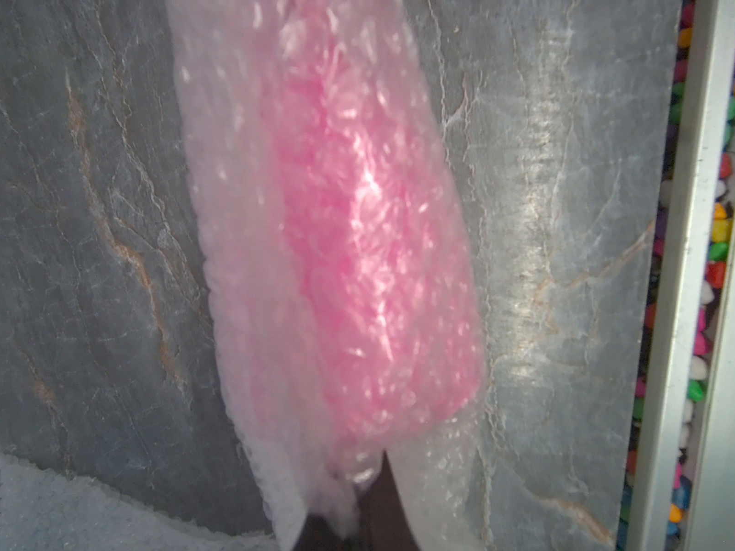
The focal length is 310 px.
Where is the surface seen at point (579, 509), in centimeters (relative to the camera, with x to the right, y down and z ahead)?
(10.4, 10.8, 16.1)

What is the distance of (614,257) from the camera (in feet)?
0.47

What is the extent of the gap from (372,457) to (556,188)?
13.1 cm

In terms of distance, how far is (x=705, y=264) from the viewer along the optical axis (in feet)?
0.48

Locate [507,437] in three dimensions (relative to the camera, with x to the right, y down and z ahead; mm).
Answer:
(69, 76, 160)

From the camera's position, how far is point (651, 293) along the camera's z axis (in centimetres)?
15.0

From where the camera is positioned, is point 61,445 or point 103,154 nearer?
point 103,154

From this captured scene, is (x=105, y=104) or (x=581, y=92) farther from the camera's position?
(x=105, y=104)

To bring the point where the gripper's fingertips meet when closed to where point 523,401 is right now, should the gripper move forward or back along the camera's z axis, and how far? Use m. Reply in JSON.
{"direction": "forward", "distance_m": 0.061}

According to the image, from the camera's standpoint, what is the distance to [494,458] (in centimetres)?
16.2

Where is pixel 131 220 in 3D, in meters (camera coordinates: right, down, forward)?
(-0.136, -0.030, 0.168)

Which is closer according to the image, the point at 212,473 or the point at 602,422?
the point at 602,422

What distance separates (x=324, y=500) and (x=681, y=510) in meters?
0.20

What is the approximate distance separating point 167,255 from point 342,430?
0.13 m

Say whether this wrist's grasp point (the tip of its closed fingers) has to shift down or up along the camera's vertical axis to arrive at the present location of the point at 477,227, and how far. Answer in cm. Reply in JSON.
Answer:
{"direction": "up", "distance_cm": 7.1}

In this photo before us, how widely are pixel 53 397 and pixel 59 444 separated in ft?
0.10

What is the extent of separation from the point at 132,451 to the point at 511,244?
24.9cm

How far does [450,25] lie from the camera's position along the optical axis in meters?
0.14

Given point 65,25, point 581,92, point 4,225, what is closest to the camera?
point 581,92

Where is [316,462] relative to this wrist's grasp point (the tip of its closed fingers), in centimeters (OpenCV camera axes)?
(-1.5, 2.1, 2.9)

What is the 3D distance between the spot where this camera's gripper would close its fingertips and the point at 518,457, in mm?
110

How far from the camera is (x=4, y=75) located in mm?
166

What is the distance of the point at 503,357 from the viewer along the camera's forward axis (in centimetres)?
15.5

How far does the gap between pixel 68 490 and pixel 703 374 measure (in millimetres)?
373

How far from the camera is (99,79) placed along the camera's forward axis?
160 mm

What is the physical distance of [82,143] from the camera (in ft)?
0.54

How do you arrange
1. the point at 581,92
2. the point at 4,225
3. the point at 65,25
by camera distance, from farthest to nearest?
the point at 4,225 > the point at 65,25 > the point at 581,92
